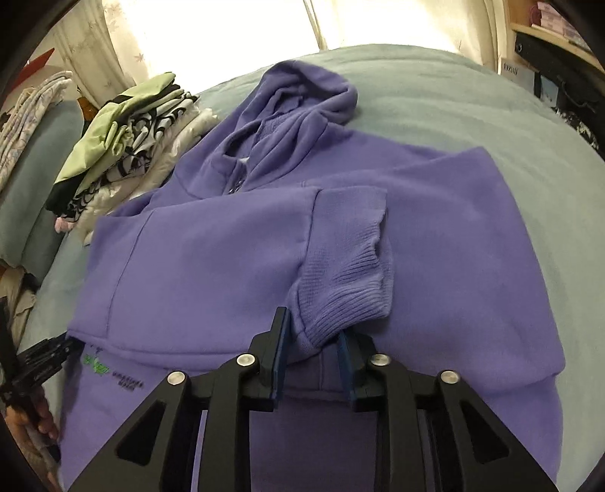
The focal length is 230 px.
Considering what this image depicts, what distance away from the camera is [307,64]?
317 mm

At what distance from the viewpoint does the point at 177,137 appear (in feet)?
1.17

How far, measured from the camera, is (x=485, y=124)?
0.21 meters

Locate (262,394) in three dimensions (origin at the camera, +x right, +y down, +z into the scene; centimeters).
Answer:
(-1.6, 4.7, 6.7)

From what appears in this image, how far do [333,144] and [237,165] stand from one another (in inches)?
4.90

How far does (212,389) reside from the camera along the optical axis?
2.55 inches

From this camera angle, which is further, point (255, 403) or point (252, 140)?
point (252, 140)

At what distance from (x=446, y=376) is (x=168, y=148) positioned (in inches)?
19.15

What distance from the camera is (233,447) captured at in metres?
0.04

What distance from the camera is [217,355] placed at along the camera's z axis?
12.4 cm

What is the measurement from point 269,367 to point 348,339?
37 millimetres

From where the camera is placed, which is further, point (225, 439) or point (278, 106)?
point (278, 106)

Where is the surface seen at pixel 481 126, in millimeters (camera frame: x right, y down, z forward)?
(241, -181, 214)

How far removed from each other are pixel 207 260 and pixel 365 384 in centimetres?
13.8

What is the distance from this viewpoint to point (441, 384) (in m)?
0.06

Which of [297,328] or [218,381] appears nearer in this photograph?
[218,381]

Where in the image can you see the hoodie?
[212,249]

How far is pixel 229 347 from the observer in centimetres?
12.5

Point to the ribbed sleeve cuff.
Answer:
[348,287]
